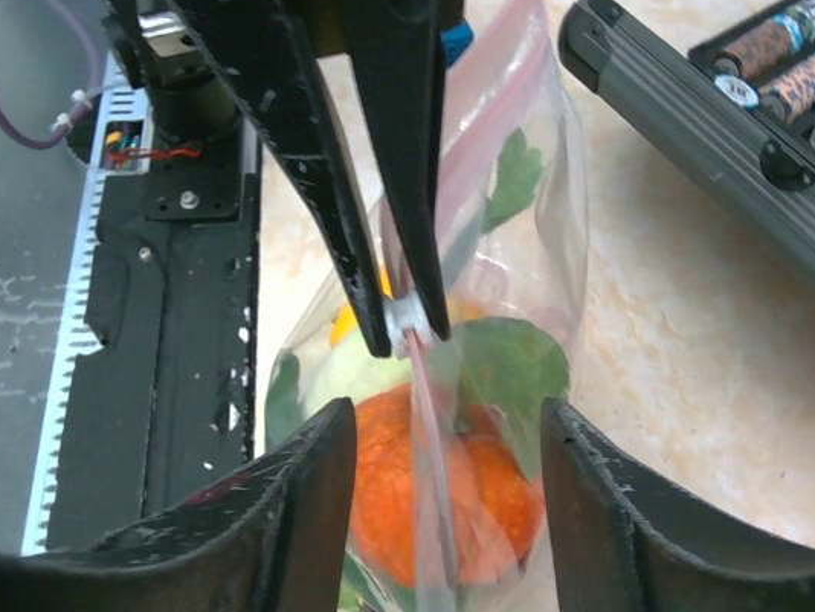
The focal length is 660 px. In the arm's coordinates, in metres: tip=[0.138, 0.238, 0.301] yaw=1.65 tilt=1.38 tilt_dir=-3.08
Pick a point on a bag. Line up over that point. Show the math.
Bag: at (431, 444)
Where the gripper would land: (444, 428)
Error right in the image ≈ -0.003 m
Error up in the image ≈ -0.003 m
Image right, in the arm's axes = (cos(yaw), sin(yaw)) = (cos(1.65), sin(1.65)) = (-0.079, 0.997)
Image up, in the arm's axes = (-sin(yaw), cos(yaw)) = (-0.997, -0.079)
Move = error right × image right + error up × image up = -0.003 × (-0.079, 0.997) + (-0.003) × (-0.997, -0.079) = (0.003, -0.003) m
New position = tip + move = (0.138, 0.238) + (0.003, -0.003) = (0.141, 0.235) m
Distance to move = √(0.003² + (-0.003)²) = 0.004 m
Lined up before the move (within 0.02 m)? 0.004 < 0.02, so yes
